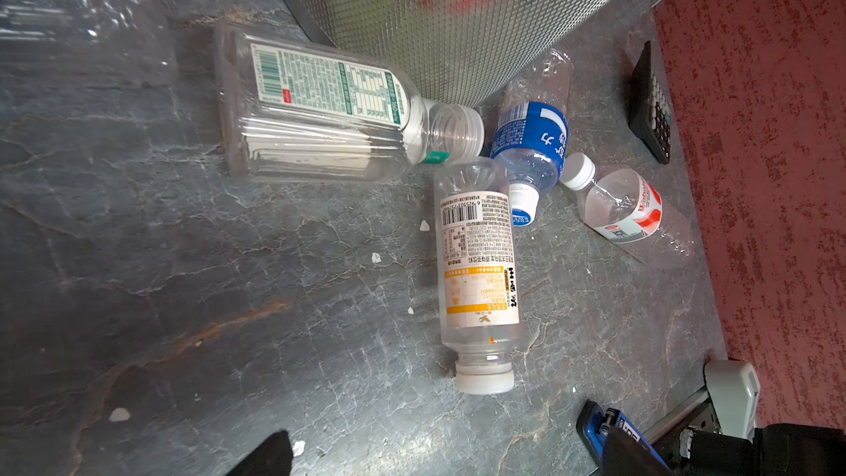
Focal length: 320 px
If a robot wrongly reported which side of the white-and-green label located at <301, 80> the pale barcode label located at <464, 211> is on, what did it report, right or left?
left
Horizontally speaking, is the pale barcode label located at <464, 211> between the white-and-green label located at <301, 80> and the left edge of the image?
no
